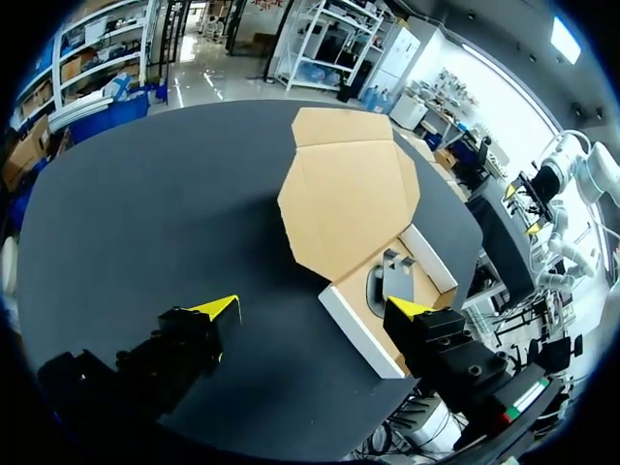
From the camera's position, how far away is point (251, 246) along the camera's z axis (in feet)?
0.786

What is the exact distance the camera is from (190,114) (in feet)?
1.145

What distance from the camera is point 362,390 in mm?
177

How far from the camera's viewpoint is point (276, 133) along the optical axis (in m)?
0.394

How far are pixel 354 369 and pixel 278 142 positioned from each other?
0.395m

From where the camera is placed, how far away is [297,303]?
21.9 centimetres

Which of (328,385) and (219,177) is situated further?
(219,177)

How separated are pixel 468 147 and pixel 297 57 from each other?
346.2cm

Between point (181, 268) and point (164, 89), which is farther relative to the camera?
point (164, 89)

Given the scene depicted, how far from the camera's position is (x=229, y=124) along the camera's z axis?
1.200 feet

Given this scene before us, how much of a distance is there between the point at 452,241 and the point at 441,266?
17.8 cm

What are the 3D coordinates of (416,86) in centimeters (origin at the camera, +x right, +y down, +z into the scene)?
(228.8, -309.0, 328.0)

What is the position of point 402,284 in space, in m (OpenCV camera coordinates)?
(0.126, 0.079, 0.257)

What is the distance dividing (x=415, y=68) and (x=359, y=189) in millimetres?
4890

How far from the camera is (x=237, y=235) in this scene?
0.241 m

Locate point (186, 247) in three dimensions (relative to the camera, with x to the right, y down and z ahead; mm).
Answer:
(-147, 24, 208)

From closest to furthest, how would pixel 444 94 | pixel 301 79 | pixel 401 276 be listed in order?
pixel 401 276, pixel 301 79, pixel 444 94

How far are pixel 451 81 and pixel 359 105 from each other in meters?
2.510

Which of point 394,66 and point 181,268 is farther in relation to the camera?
point 394,66

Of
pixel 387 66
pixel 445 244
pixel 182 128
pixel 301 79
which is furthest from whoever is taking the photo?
pixel 387 66

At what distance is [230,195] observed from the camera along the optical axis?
270mm

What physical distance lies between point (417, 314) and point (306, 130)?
0.567ft

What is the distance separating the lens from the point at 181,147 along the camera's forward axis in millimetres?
289
